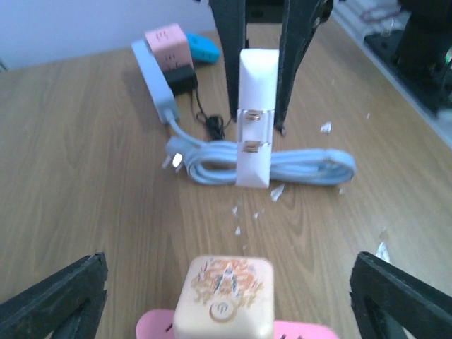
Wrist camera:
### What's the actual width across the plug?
16 mm.

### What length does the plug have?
61 mm.

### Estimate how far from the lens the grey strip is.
397 mm.

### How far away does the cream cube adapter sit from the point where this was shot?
163 mm.

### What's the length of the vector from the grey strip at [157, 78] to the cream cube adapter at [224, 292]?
327 mm.

